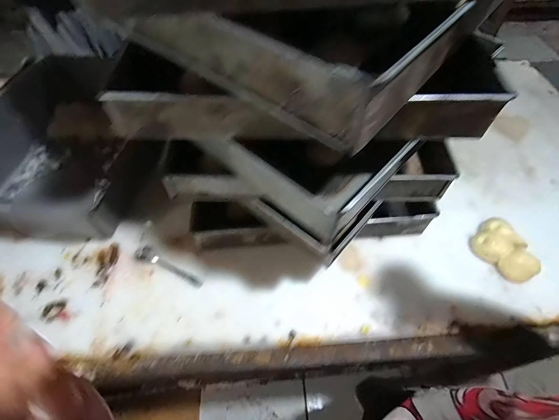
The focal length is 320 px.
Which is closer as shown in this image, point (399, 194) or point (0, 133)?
point (399, 194)

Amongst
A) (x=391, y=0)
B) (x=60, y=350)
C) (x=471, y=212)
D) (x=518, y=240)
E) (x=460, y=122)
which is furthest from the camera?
(x=471, y=212)

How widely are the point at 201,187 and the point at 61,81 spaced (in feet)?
1.77

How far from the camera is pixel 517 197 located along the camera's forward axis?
0.63 metres

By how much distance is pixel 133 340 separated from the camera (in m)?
0.47

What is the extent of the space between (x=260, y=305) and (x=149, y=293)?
7.05 inches

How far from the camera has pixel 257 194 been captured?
1.423 ft

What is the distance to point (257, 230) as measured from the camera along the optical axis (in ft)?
1.72

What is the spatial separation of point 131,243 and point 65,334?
0.17m

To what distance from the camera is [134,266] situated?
0.54 m

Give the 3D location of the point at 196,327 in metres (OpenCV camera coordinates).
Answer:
(-0.126, 0.179, 0.486)

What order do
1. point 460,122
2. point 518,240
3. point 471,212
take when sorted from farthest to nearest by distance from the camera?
point 471,212 > point 518,240 > point 460,122

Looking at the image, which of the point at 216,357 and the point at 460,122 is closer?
the point at 460,122

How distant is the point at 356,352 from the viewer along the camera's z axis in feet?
1.57

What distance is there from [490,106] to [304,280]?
0.34 metres

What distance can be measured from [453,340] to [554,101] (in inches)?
27.46

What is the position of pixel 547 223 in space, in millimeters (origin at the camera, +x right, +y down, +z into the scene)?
(497, 25, 593)

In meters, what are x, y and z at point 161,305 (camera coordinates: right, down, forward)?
(-0.184, 0.149, 0.502)

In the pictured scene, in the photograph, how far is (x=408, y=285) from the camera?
0.53 metres

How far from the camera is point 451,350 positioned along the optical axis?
0.48 meters

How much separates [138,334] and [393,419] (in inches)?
14.77

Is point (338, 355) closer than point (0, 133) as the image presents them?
Yes

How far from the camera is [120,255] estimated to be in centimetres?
55.0
